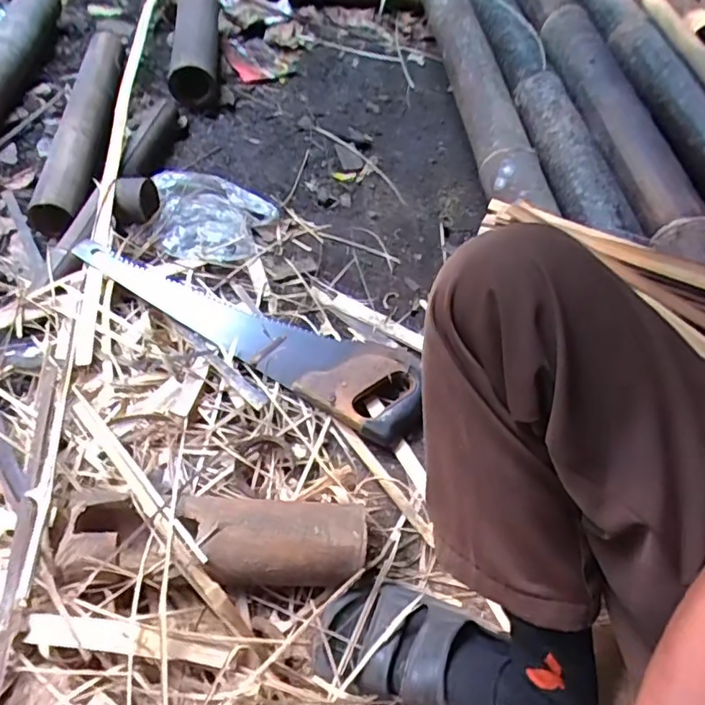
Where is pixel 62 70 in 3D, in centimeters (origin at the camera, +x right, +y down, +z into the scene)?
(-55.3, -53.7, 109.5)

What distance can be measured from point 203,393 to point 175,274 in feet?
0.66

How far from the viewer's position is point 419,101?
46.65 inches

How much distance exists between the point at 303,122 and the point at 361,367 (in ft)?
1.95

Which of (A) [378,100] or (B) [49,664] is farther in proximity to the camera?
(A) [378,100]

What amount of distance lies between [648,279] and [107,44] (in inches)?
41.27

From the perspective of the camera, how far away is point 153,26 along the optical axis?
1.20 metres

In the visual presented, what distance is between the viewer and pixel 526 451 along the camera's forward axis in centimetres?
38.6

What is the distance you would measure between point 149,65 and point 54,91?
0.670 feet

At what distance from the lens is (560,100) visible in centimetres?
95.7

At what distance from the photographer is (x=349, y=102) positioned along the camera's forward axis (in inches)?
44.17

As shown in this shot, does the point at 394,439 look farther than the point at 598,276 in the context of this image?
Yes

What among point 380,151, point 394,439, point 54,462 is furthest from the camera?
point 380,151

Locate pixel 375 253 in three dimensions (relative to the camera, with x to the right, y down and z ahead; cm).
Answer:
(3.7, -15.5, 89.8)

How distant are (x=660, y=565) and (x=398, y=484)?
1.123ft

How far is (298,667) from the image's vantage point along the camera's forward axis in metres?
0.57

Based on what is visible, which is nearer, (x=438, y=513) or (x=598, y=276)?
(x=598, y=276)

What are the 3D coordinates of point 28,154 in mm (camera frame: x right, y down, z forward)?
(-549, -335, 971)

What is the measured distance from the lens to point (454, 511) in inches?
18.14

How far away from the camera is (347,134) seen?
3.576 feet

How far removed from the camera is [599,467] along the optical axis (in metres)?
0.36

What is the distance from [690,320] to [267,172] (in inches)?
27.40

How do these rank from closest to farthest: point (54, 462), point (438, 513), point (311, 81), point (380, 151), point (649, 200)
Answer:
point (438, 513)
point (54, 462)
point (649, 200)
point (380, 151)
point (311, 81)
